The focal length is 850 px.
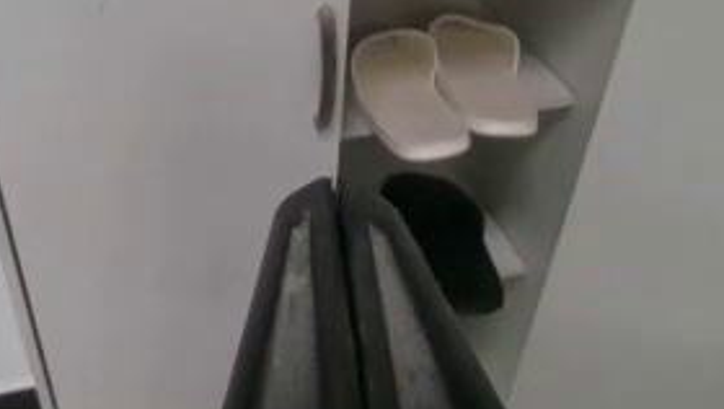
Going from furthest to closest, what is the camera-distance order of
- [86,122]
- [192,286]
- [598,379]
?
1. [598,379]
2. [192,286]
3. [86,122]

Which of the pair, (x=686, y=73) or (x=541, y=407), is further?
(x=541, y=407)

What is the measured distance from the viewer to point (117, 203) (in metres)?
0.56

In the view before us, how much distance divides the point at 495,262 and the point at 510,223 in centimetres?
4.4

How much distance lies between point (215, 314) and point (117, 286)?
0.09m

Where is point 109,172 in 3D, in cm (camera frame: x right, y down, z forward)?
(-16.7, -2.2, 54.4)

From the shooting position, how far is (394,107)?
27.32 inches

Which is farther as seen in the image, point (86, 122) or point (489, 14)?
point (489, 14)

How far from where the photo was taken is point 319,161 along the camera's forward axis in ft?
2.00

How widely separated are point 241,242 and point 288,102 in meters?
0.12

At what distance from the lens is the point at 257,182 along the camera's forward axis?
60.0 cm

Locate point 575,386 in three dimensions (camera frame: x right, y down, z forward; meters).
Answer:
(0.212, 0.184, 0.871)

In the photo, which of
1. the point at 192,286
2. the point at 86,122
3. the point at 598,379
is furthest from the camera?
the point at 598,379

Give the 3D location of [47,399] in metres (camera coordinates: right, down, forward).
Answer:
(-0.254, 0.157, 0.652)

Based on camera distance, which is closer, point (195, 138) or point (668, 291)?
point (195, 138)

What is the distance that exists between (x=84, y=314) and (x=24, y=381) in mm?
489

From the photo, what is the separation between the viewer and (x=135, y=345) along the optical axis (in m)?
0.66

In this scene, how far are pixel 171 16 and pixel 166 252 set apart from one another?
186 mm

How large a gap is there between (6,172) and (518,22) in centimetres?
51.1

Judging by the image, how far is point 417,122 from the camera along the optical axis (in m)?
0.68

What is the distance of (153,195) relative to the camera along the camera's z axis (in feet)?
1.87

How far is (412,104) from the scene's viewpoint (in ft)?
2.30

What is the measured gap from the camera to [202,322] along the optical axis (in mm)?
671
